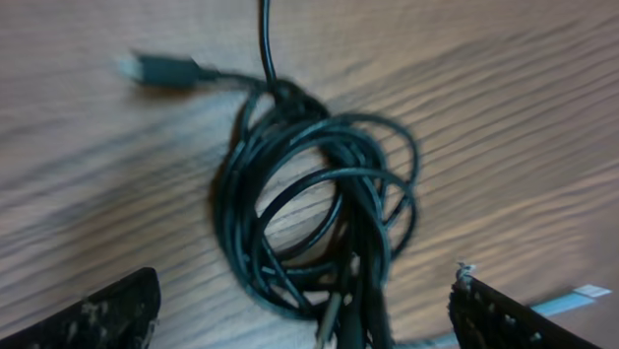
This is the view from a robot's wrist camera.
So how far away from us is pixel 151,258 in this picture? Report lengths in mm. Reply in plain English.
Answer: Looks like 155 mm.
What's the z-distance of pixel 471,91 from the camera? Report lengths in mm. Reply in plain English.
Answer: Roughly 220 mm.
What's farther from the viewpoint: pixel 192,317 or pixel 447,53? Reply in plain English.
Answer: Pixel 447,53 lies farther out.
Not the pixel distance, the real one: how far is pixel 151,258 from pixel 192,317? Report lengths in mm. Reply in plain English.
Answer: The distance is about 37 mm.
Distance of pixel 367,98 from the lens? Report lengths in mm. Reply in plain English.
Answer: About 194 mm from the camera.
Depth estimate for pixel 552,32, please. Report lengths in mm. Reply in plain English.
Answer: I'd estimate 247 mm.
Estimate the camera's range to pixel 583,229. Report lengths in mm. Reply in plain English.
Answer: Maybe 256 mm.
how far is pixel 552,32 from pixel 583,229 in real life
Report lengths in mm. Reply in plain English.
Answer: Somewhere around 159 mm.
